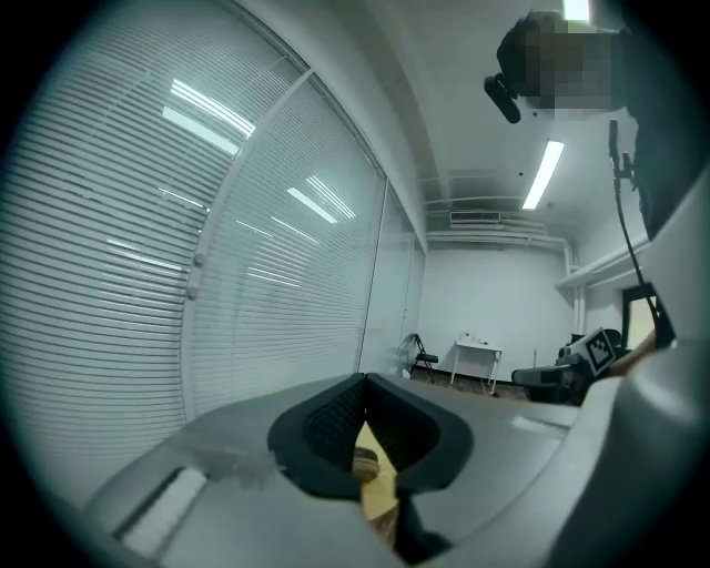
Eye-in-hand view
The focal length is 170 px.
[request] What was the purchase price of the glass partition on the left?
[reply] The photo does not show what the glass partition cost.
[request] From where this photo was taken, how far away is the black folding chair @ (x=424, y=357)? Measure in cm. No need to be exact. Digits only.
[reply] 283
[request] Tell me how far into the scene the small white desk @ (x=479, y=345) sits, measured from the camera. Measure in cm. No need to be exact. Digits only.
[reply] 265
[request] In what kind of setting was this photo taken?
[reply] An indoor, office-like room
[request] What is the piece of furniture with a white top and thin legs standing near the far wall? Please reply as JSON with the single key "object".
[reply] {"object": "table"}
